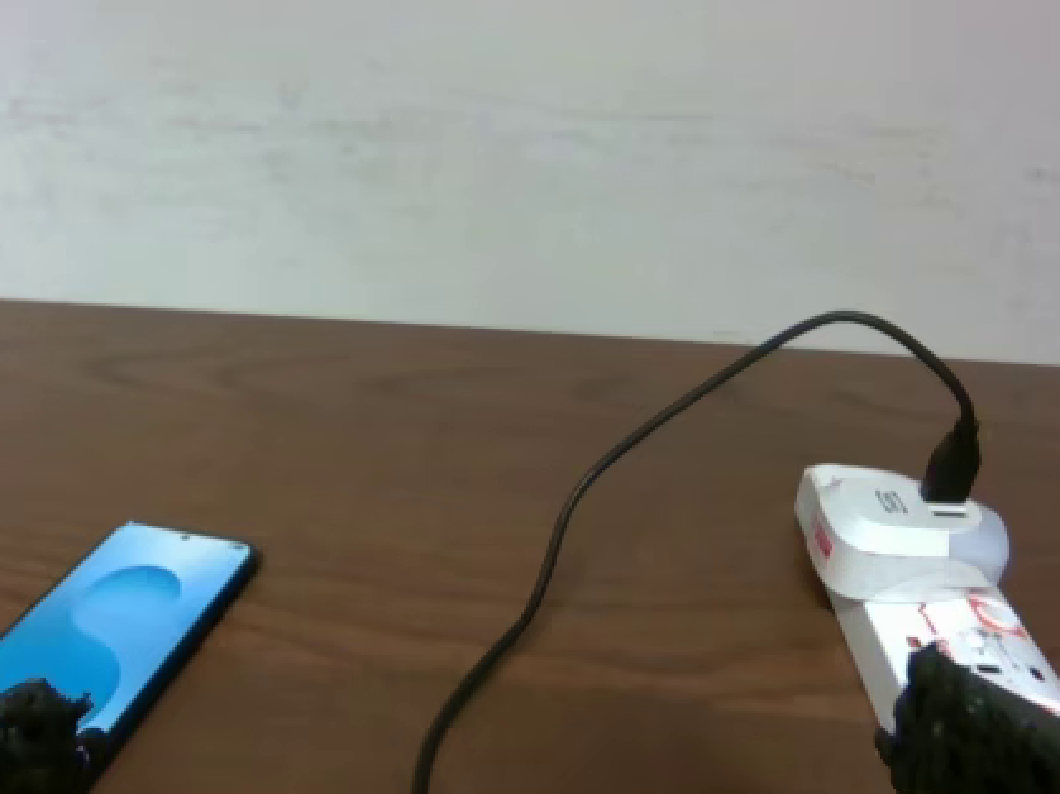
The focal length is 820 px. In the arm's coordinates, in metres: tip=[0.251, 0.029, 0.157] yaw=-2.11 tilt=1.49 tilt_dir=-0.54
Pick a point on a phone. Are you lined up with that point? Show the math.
Phone: at (102, 641)
Spot straight below the gripper: below the image
Gap right in the image ≈ -0.144 m
Gap up in the image ≈ 0.180 m
Image right, in the arm's axes = (cos(yaw), sin(yaw)) = (cos(-2.11), sin(-2.11)) = (-0.513, -0.858)
Image up, in the arm's axes = (-sin(yaw), cos(yaw)) = (0.858, -0.513)
Move = gap right × image right + gap up × image up = -0.144 × (-0.513, -0.858) + 0.180 × (0.858, -0.513) = (0.228, 0.031) m
Goal = tip + move = (0.251, 0.029) + (0.228, 0.031) = (0.479, 0.060) m
Length of the move = √(0.228² + 0.031²) = 0.230 m
Lined up (within 0.02 m)? 0.230 ≥ 0.02, so no
